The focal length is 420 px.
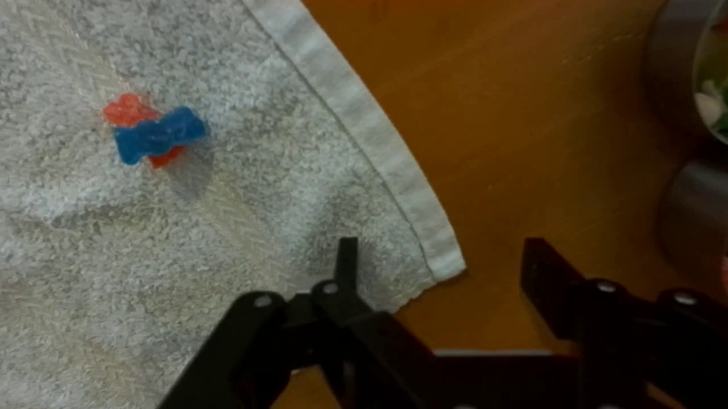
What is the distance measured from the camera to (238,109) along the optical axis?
0.485ft

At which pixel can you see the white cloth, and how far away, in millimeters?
[256,114], 149 millimeters

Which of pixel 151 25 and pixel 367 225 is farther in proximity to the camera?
pixel 367 225

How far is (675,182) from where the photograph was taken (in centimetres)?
16.3

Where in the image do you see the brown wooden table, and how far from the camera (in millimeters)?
[500, 142], 159 millimeters

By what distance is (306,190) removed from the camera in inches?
6.28

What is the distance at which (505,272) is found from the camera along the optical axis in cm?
17.9

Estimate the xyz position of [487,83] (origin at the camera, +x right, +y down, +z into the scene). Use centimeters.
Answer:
(4.4, -4.5, 15.1)

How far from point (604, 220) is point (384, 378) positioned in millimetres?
133

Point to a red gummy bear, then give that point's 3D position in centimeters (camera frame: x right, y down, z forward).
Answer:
[128, 109], at (-8.3, -3.4, 14.5)

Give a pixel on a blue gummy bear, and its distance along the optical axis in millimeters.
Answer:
(160, 135), 140 millimeters

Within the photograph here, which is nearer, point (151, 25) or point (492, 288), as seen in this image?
point (151, 25)

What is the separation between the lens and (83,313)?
17.6 centimetres

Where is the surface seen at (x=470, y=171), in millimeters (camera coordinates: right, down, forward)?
(40, -14, 163)

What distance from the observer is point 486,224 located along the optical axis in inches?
6.74

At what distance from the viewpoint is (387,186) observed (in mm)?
160

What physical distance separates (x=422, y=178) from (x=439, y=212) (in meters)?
0.016

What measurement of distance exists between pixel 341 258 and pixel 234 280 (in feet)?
0.186

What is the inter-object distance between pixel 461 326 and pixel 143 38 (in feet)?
0.551

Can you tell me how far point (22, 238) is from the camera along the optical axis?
16.2cm

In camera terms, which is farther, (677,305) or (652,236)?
(652,236)
